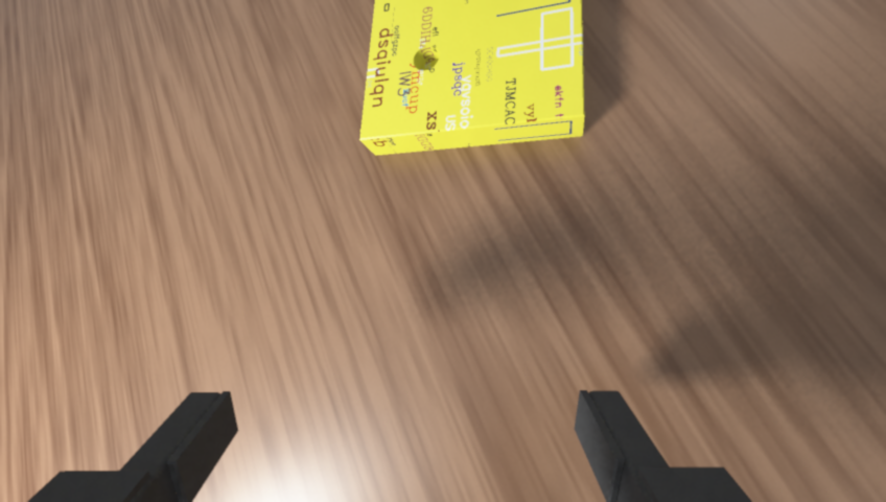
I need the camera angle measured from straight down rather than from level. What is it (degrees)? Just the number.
21
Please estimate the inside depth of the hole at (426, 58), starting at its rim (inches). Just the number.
0.3
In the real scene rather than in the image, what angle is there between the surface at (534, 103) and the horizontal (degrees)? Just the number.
0
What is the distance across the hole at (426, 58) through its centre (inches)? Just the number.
0.5
